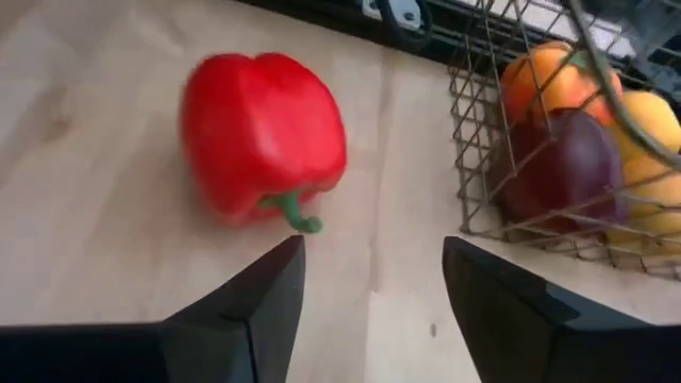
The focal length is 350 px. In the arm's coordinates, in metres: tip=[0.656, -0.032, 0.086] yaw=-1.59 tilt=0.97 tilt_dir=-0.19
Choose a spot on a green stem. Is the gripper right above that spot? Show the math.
Green stem: pixel (309, 225)
Where the gripper would land: (325, 315)
Gap right in the image ≈ -0.017 m
Gap up in the image ≈ 0.032 m
Image right, in the arm's axes = (cos(yaw), sin(yaw)) = (cos(-1.59), sin(-1.59)) = (-0.019, -1.000)
Image up, in the arm's axes = (-sin(yaw), cos(yaw)) = (1.000, -0.019)
Move = gap right × image right + gap up × image up = -0.017 × (-0.019, -1.000) + 0.032 × (1.000, -0.019) = (0.032, 0.016) m
New position = tip + move = (0.656, -0.032) + (0.032, 0.016) = (0.688, -0.016) m
Distance to move = √(0.032² + 0.016²) = 0.036 m
Lined up (within 0.02 m)? 0.036 ≥ 0.02, so no
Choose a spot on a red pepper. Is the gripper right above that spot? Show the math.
Red pepper: pixel (263, 132)
Where the gripper would land: (325, 315)
Gap right in the image ≈ -0.041 m
Gap up in the image ≈ 0.052 m
Image right, in the arm's axes = (cos(yaw), sin(yaw)) = (cos(-1.59), sin(-1.59)) = (-0.019, -1.000)
Image up, in the arm's axes = (-sin(yaw), cos(yaw)) = (1.000, -0.019)
Move = gap right × image right + gap up × image up = -0.041 × (-0.019, -1.000) + 0.052 × (1.000, -0.019) = (0.053, 0.040) m
New position = tip + move = (0.656, -0.032) + (0.053, 0.040) = (0.709, 0.008) m
Distance to move = √(0.053² + 0.040²) = 0.066 m
Lined up (within 0.02 m)? 0.066 ≥ 0.02, so no
